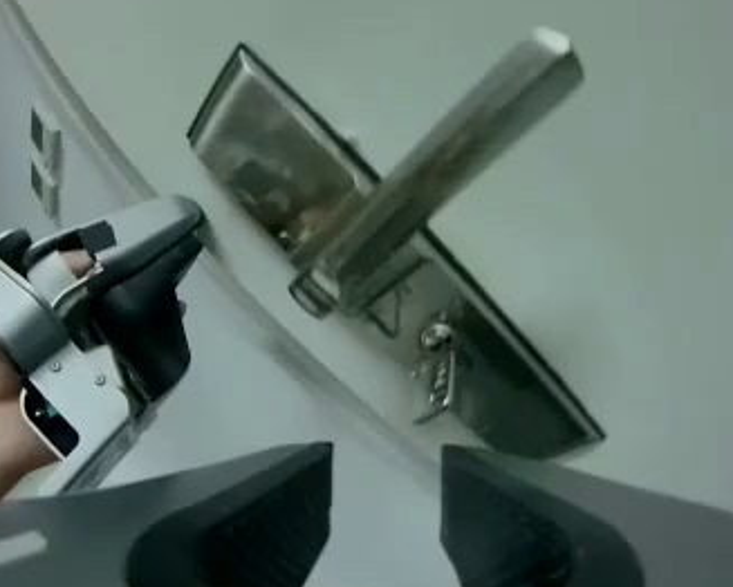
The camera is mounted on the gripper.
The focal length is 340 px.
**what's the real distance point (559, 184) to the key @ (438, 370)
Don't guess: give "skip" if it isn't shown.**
~0.122 m

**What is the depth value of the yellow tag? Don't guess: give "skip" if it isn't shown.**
skip

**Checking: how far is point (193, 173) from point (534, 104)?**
Estimated: 0.204 m.

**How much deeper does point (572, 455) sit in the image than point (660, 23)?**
That's about 0.124 m.

